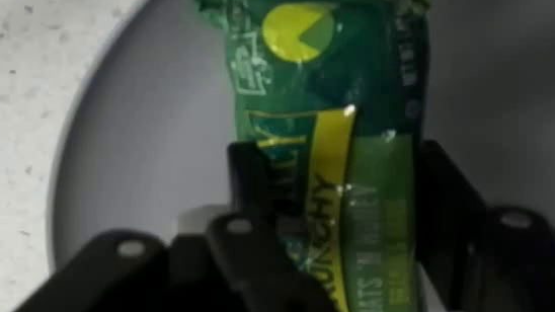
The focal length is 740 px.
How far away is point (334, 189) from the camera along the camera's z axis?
0.539ft

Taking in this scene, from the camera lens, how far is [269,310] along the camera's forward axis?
99mm

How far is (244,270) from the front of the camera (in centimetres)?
11.4

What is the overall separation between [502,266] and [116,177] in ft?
0.50

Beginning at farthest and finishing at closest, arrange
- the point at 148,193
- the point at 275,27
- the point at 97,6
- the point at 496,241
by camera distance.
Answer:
the point at 148,193
the point at 97,6
the point at 275,27
the point at 496,241

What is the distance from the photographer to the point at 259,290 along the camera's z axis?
0.342ft

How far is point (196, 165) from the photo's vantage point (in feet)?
0.80

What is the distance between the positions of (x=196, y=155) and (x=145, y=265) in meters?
0.13

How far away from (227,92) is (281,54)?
76mm

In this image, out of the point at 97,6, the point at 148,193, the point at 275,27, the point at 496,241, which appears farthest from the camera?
the point at 148,193

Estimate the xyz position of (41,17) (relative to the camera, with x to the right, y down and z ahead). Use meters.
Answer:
(-0.073, -0.043, 0.222)

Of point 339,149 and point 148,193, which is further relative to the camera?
point 148,193

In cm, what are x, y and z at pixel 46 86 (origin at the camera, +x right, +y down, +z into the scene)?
(-7.5, -2.2, 23.2)

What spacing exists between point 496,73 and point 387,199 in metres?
0.09

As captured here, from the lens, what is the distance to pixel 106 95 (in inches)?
9.04

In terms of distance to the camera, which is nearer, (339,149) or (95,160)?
(339,149)

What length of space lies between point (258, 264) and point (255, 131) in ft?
0.17

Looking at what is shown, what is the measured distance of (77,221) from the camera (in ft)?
0.81

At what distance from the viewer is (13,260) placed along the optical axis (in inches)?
10.34

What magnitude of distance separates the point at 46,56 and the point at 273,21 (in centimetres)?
10.1

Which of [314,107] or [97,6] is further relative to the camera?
[97,6]

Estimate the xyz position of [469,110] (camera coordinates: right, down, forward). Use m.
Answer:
(0.059, -0.014, 0.240)

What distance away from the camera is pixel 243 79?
0.16 meters
